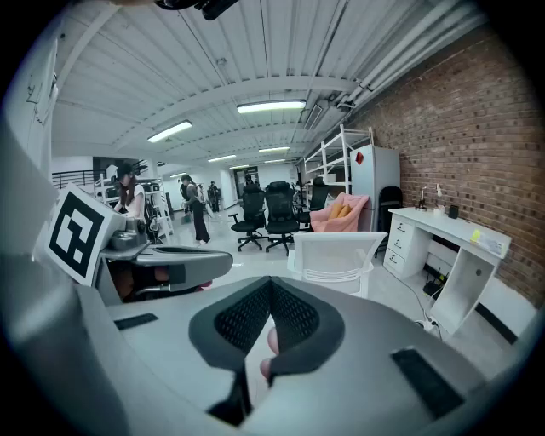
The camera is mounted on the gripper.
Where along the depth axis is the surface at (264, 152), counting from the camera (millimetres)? Somewhere near 4975 millimetres.
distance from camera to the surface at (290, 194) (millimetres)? That's 2290 millimetres.
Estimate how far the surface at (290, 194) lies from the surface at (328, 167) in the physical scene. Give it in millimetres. Roughly 1480 millimetres in a straight line.
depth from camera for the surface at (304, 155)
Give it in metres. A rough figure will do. Close to 5.09 metres.
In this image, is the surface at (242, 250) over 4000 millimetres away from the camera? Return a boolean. false
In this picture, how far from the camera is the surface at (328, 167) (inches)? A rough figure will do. Depth: 116 inches.
